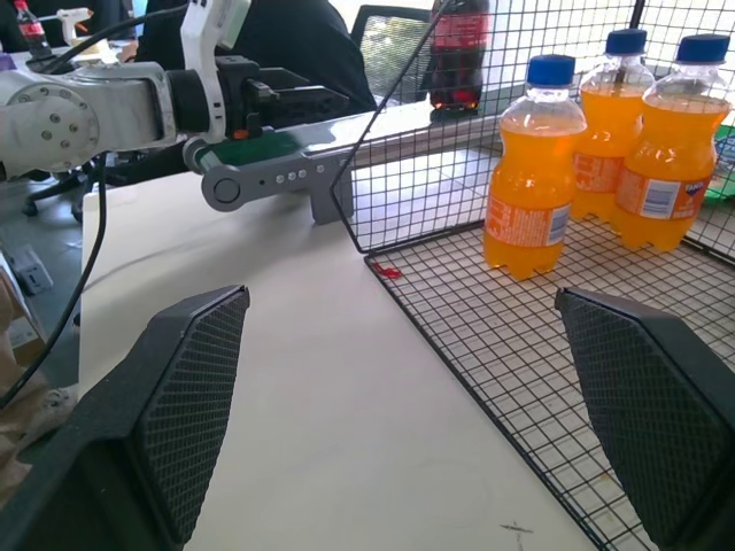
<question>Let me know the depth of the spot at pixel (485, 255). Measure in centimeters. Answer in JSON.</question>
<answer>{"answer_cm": 37.4}</answer>
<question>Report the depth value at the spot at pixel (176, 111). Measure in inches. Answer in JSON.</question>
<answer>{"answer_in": 13.8}</answer>
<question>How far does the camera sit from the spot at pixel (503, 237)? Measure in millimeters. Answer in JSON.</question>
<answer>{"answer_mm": 345}</answer>
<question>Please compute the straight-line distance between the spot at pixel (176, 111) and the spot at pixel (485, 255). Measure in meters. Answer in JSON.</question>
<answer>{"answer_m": 0.272}</answer>
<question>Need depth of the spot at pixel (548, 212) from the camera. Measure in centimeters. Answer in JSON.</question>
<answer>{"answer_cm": 32.6}</answer>
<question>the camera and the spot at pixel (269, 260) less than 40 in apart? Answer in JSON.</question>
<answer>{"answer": true}</answer>
